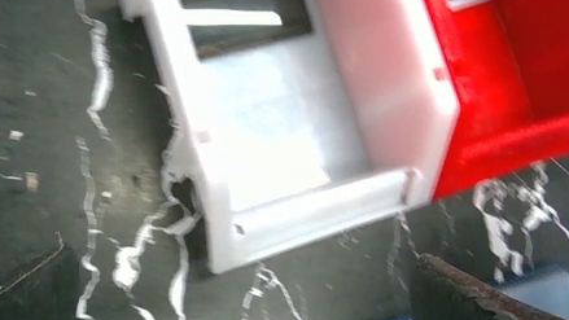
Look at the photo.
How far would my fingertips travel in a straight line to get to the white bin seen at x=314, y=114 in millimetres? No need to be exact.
183 millimetres.

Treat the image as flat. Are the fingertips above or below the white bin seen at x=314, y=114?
Below.

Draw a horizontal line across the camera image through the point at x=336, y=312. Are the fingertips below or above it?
Above.

